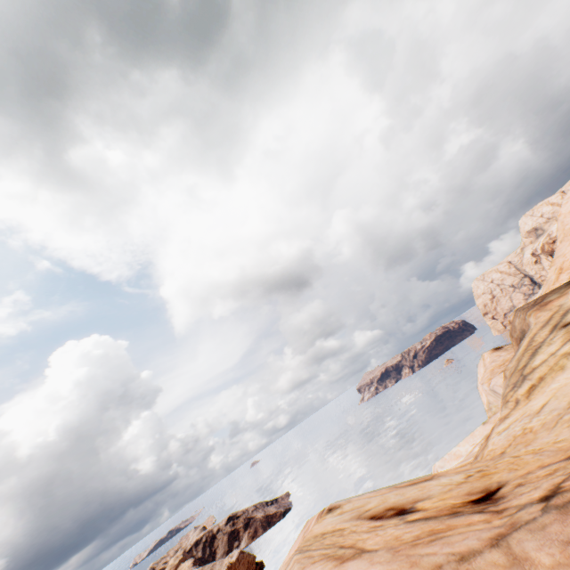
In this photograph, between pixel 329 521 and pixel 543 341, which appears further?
pixel 543 341

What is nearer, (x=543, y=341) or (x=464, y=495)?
(x=464, y=495)

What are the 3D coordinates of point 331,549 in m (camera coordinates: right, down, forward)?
(0.74, 4.18, 4.51)

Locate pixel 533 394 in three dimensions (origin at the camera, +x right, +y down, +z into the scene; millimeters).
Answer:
(8322, 3661, 9562)

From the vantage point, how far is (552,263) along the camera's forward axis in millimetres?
20828

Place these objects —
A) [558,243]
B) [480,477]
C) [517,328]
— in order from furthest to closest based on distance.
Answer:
[558,243] → [517,328] → [480,477]

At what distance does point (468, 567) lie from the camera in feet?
10.1

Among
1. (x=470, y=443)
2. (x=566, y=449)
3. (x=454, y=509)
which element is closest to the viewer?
(x=454, y=509)

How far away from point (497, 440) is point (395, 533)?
19.0ft

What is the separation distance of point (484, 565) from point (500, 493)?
2.17m

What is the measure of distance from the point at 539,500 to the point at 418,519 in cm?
180

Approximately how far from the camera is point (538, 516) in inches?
133

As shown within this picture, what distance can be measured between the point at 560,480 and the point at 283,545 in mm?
95588

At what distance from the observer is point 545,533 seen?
123 inches

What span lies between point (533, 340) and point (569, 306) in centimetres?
194

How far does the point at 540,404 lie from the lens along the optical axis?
8422mm

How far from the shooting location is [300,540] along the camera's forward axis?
344 inches

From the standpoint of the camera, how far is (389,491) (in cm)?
722

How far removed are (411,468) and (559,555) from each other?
269 feet

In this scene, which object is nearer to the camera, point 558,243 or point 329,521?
point 329,521

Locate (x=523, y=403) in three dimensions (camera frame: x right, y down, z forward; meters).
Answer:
(8.05, 3.99, 9.63)

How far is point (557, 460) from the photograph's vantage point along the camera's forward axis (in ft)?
15.6

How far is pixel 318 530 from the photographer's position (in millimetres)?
5723
